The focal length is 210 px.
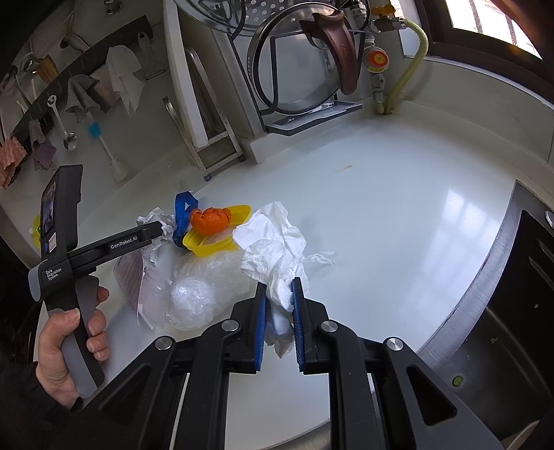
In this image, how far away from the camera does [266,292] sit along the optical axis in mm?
111

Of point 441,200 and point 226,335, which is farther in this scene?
point 441,200

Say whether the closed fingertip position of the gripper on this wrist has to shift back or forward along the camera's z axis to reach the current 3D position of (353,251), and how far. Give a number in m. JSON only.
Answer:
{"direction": "forward", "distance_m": 0.046}

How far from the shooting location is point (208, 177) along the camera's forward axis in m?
0.35

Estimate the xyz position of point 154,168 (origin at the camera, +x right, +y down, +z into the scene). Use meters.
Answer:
(-0.328, -0.181, 0.475)

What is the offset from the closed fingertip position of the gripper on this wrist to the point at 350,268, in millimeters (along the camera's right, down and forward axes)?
(58, -10, 36)

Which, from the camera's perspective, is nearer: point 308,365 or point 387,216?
point 308,365

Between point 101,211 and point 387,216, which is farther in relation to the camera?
point 101,211

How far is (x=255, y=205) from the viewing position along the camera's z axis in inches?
10.18

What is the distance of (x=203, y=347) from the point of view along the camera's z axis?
63 mm

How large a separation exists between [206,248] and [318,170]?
6.99 inches

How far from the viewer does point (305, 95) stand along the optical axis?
28.7 cm

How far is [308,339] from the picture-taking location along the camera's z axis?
0.07m

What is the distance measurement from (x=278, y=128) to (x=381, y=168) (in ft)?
0.50

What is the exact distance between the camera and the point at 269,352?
0.14 meters

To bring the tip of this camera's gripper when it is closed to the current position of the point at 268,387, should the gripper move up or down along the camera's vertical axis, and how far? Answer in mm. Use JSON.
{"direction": "down", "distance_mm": 67}

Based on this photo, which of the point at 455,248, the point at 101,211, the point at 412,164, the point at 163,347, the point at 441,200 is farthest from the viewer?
the point at 101,211

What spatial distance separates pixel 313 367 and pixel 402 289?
4.35 inches

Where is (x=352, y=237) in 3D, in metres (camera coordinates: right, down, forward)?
(0.067, 0.001, 0.185)

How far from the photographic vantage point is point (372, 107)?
0.36 meters

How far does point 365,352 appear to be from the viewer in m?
0.07

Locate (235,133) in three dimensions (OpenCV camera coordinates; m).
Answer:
(-0.075, -0.179, 0.337)

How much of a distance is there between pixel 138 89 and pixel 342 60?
0.40 meters

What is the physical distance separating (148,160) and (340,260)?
0.54 metres

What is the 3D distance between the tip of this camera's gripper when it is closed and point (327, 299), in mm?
45

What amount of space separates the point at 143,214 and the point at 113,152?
23.7cm

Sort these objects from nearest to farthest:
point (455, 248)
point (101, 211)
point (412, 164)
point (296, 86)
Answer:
point (455, 248) < point (412, 164) < point (296, 86) < point (101, 211)
